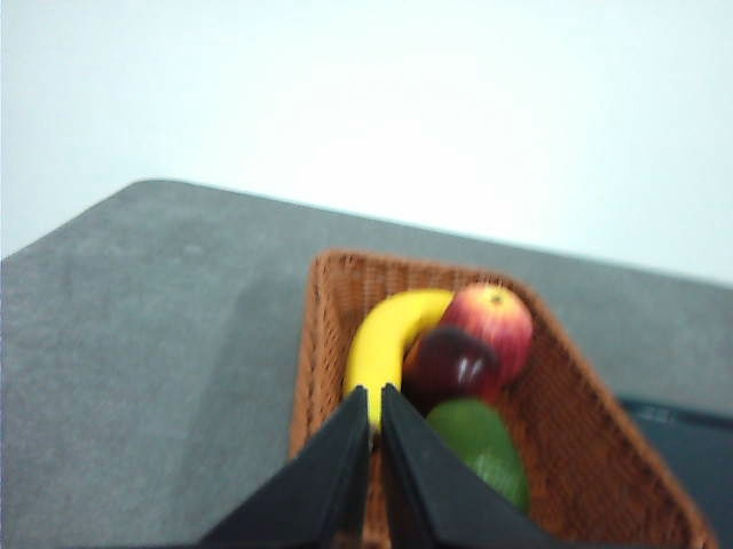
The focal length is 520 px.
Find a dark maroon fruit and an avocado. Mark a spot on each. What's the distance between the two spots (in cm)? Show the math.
Dark maroon fruit: pixel (449, 364), depth ≈ 32.1 cm
Avocado: pixel (483, 444), depth ≈ 25.5 cm
Difference in the image plane ≈ 2.8 cm
Depth difference = 32.1 − 25.5 = 6.6 cm
Total distance = √(difference in the image plane² + depth difference²) = √(2.8² + 6.6²) = 7.2 cm
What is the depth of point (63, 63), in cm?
63.6
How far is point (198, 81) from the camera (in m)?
0.66
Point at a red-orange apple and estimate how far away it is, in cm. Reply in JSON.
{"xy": [493, 324], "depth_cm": 36.3}
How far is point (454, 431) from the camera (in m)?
0.26
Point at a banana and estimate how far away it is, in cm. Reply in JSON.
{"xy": [384, 336], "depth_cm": 35.7}
